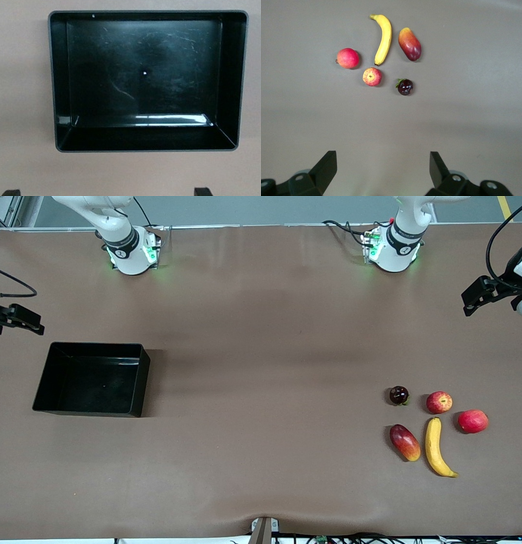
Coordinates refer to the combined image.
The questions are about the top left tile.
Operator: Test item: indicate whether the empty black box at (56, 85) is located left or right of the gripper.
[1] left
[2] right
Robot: [1] left
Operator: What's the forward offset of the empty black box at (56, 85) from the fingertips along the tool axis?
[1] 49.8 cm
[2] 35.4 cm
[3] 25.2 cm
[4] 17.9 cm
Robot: [2] 35.4 cm
